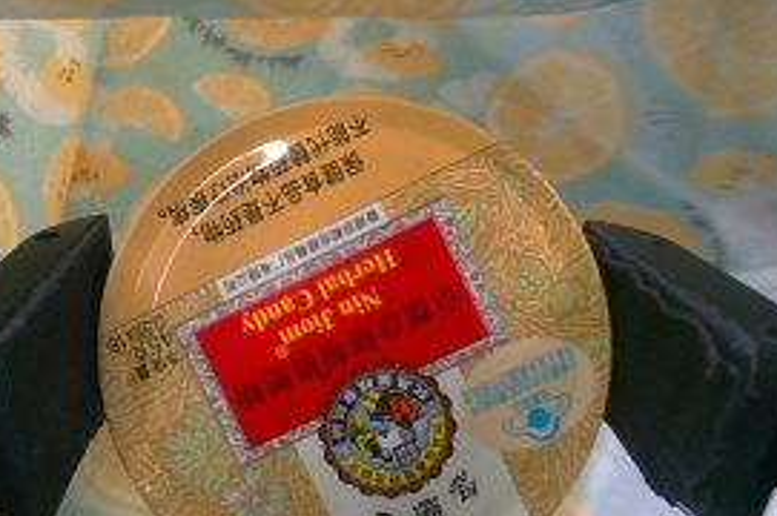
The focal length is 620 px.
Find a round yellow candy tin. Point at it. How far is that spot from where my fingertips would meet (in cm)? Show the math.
Where the fingertips would meet: at (328, 288), depth ≈ 10.8 cm
Round yellow candy tin: at (354, 328), depth ≈ 7.8 cm
Ahead = object depth - fingertip depth = 7.8 - 10.8 = -3.0 cm
Right of the fingertips ≈ 0.2 cm
Down from the fingertips ≈ 0.6 cm
Total distance = sqrt(ahead^2 + right^2 + down^2) = sqrt((-3.0)^2 + 0.2^2 + 0.6^2) = 3.1 cm
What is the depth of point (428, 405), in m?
0.078
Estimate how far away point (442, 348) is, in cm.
7.8
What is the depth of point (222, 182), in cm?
7.8
